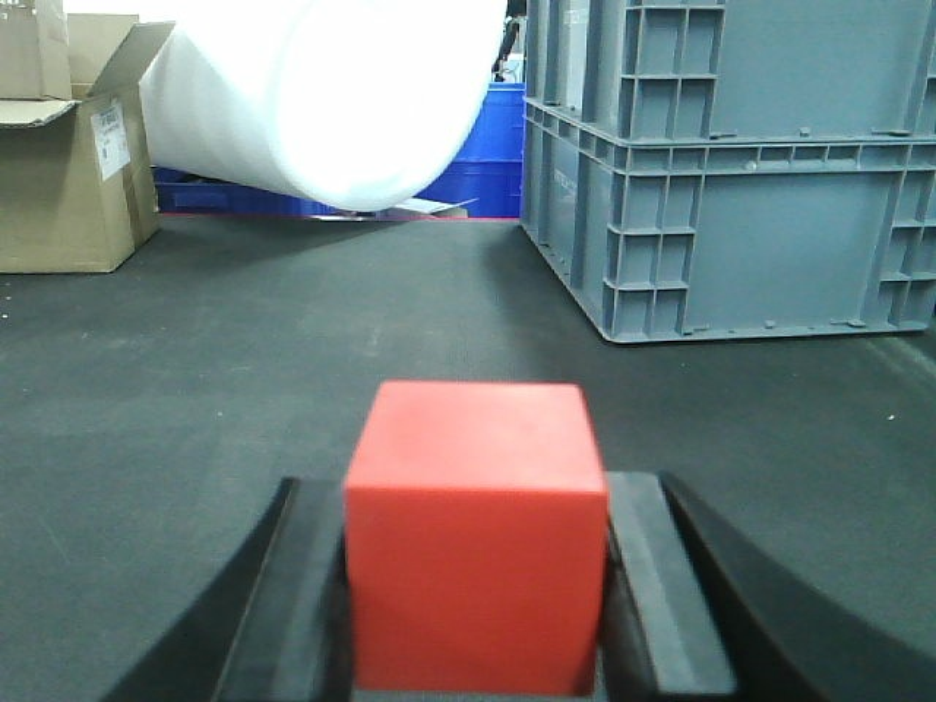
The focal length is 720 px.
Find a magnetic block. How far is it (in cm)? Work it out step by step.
Location: (476, 490)
Endpoints: (347, 534), (606, 541)
Span in the image = √((606 - 347)² + (541 - 534)²) = 259 px
Physical span ≈ 3.1 cm
Depth = focal length · physical span / span in the image = 720 · 3.1 / 259 = 8.6 cm
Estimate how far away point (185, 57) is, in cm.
115.3
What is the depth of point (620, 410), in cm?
74.2
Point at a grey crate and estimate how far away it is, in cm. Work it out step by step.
Location: (710, 240)
Endpoints: (720, 338), (737, 144)
Span in the image = √((737 - 720)² + (338 - 144)²) = 195 px
Physical span ≈ 23.2 cm
Depth = focal length · physical span / span in the image = 720 · 23.2 / 195 = 85.7 cm
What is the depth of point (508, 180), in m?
1.696
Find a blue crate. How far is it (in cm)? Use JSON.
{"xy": [489, 183], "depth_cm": 169.5}
